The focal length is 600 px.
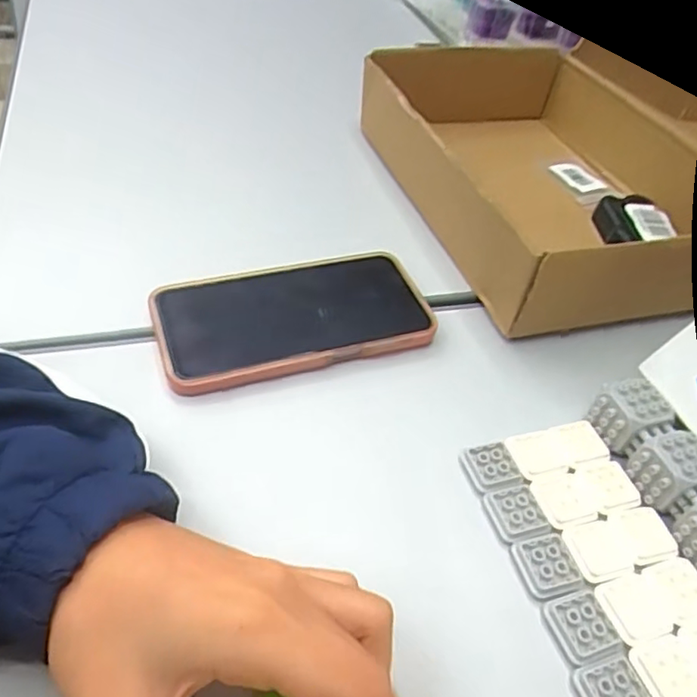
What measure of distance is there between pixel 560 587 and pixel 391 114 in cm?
38.0

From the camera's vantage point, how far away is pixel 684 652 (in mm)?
261

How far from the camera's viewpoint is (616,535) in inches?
11.78

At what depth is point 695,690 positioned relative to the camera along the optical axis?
250mm

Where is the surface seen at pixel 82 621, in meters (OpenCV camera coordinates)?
(-0.085, 0.087, 0.193)

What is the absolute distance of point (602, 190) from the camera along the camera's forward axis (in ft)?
1.686

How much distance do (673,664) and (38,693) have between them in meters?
0.258

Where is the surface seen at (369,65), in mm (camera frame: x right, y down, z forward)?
(18, -242, 515)

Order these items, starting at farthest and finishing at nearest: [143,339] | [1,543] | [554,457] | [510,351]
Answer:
[510,351] > [143,339] > [554,457] > [1,543]

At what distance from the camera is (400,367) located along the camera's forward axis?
1.215 ft

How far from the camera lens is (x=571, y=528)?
0.980ft

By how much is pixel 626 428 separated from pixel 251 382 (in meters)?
0.207

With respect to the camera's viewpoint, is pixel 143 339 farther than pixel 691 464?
Yes

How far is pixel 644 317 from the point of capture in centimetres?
41.4

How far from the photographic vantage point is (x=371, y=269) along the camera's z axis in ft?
1.364

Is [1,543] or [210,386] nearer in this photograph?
[1,543]

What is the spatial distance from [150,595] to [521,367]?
10.85 inches

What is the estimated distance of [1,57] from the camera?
1925mm

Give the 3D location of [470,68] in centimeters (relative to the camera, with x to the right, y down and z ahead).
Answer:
(12.3, -28.2, 60.7)

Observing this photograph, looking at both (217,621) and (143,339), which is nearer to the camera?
(217,621)

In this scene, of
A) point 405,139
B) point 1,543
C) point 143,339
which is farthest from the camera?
point 405,139

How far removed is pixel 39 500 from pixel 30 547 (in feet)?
0.055

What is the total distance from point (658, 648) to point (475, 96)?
0.526 m
